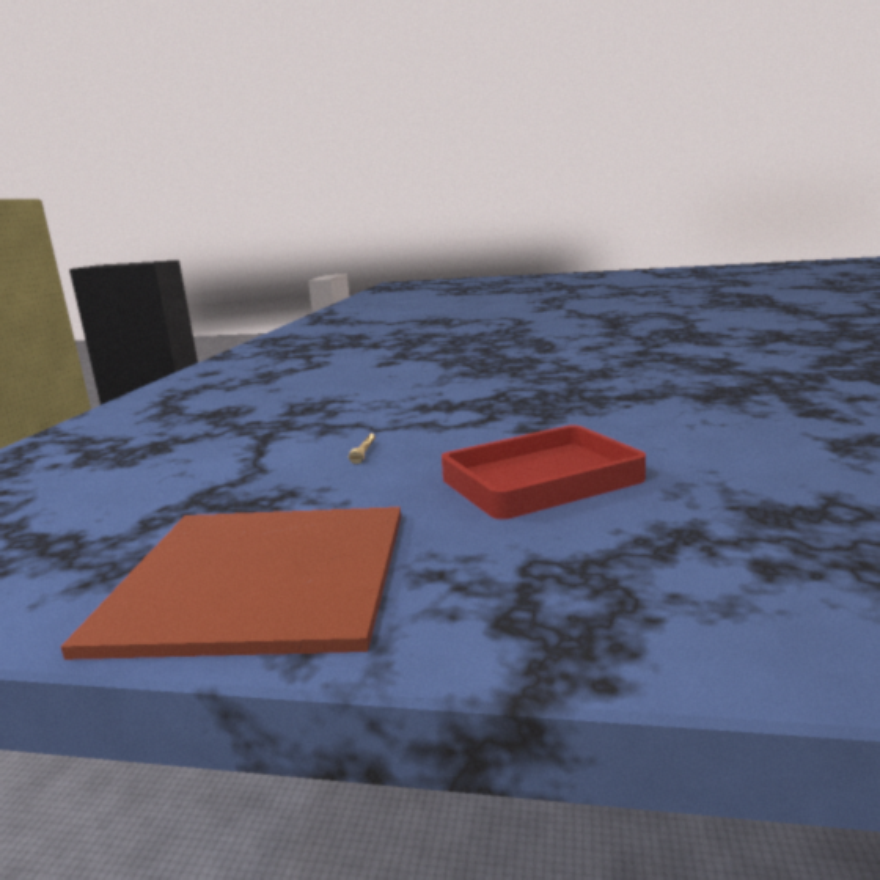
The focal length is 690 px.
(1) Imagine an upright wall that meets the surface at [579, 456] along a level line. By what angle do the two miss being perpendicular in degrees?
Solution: 1
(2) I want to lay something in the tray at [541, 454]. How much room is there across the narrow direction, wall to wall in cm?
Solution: 5.0
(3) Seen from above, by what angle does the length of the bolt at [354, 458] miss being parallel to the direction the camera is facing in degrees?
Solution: 11
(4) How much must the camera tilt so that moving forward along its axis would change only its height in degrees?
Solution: 72
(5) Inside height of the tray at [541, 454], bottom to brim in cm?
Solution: 0.9
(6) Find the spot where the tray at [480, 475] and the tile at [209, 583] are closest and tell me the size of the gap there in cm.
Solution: 3.1
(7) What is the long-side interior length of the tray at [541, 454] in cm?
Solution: 7.0
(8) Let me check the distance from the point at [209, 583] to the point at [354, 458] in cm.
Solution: 12.5
